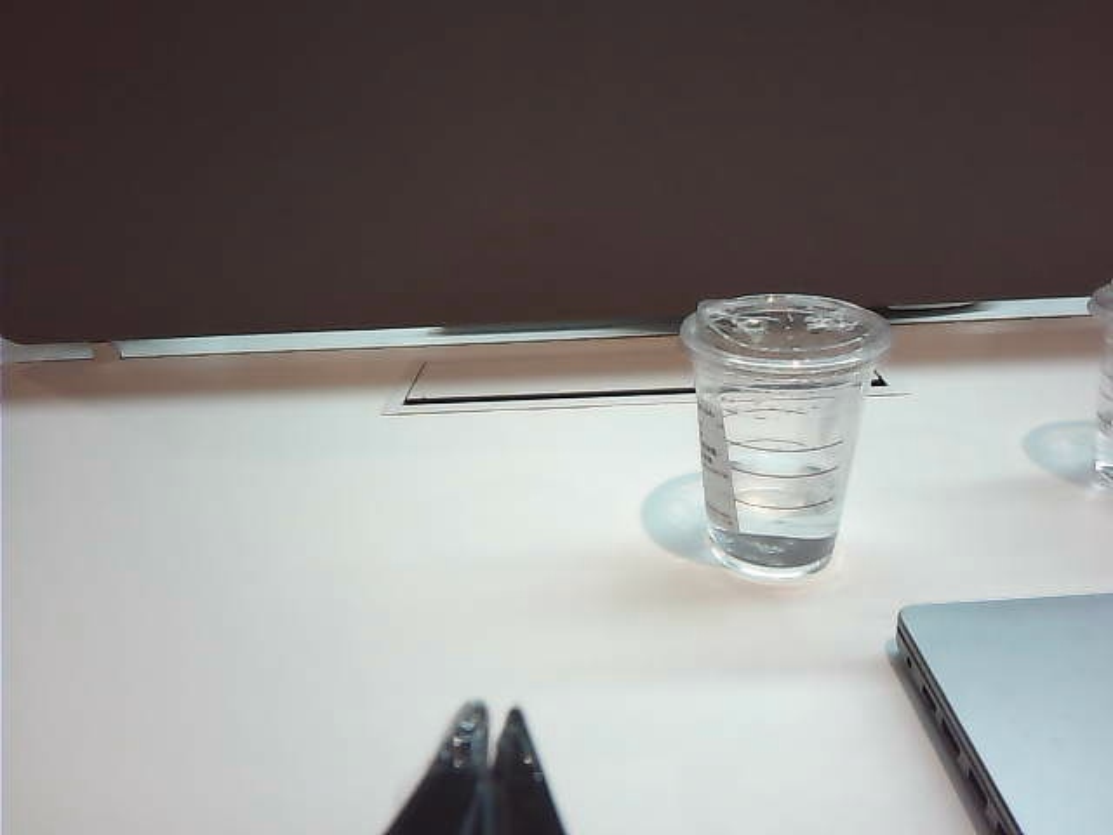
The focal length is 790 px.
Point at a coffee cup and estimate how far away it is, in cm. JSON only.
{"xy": [783, 437], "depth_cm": 35.9}
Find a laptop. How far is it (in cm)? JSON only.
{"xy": [1026, 698], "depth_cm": 29.1}
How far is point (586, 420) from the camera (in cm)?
59.6
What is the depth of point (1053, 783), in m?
0.257
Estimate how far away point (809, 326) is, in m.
0.378
